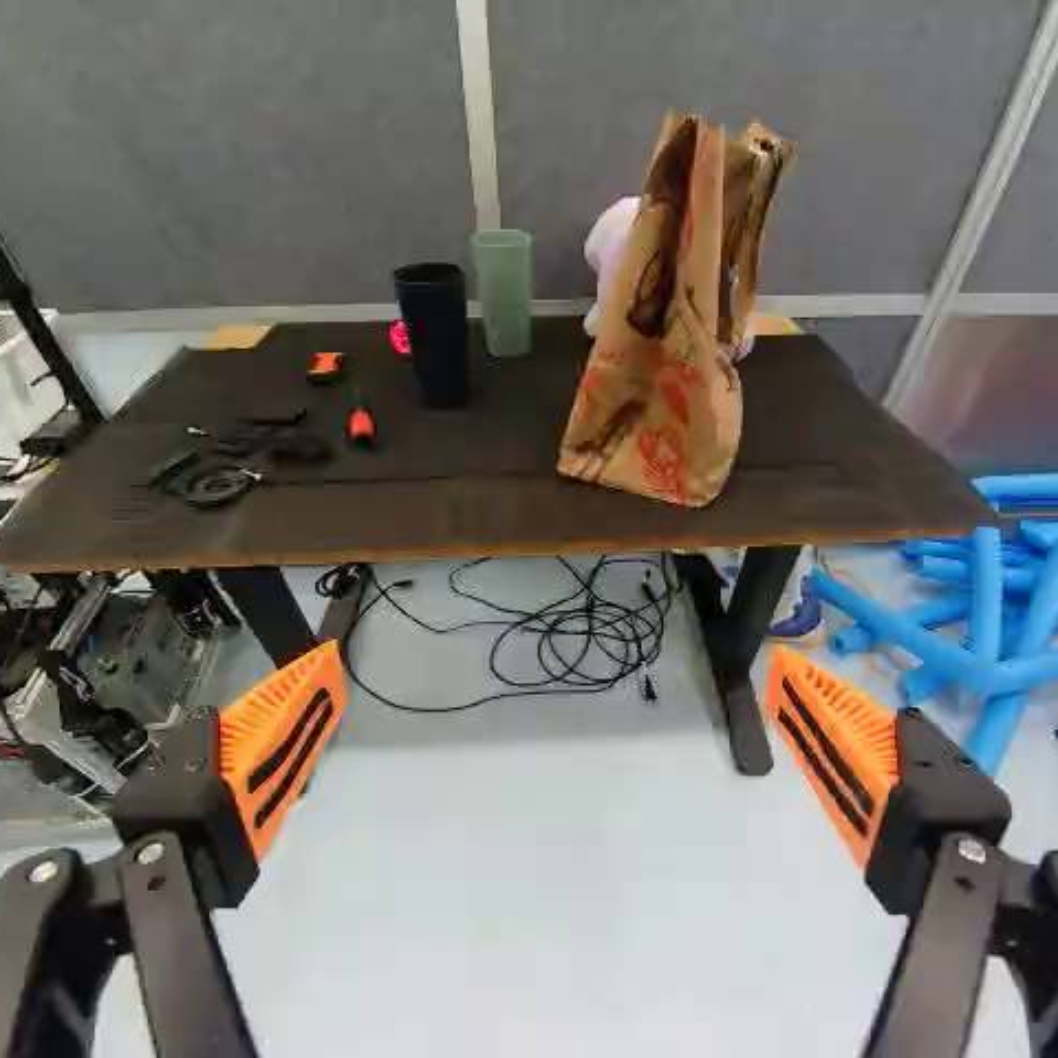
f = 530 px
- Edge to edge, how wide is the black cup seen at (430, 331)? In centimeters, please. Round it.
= 8
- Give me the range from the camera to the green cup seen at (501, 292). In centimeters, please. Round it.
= 78
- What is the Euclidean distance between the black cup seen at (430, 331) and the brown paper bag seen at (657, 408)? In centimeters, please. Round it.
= 31
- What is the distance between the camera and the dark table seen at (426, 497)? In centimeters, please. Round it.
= 60
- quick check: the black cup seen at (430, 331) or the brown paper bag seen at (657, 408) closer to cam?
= brown paper bag
